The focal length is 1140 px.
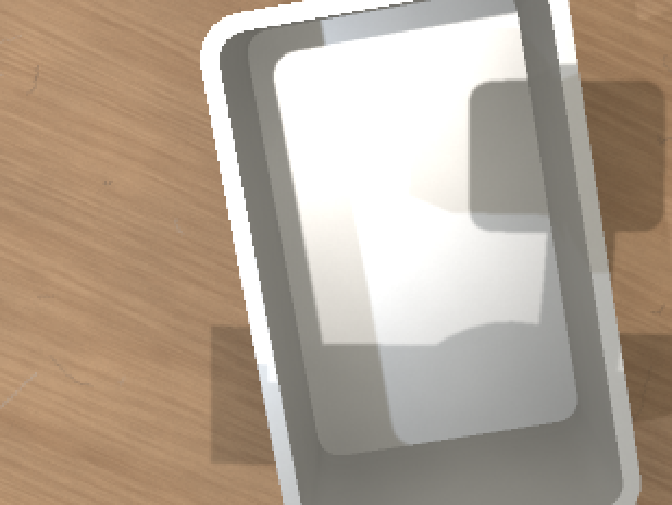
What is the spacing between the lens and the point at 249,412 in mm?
286

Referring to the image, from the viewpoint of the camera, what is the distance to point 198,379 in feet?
0.93

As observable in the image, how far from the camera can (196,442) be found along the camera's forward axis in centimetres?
28.8

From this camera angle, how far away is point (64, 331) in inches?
11.16

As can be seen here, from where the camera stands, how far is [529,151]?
0.27 meters

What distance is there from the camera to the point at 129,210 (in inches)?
10.90

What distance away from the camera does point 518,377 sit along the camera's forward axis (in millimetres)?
279

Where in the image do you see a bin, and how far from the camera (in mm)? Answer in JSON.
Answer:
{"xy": [425, 264], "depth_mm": 274}
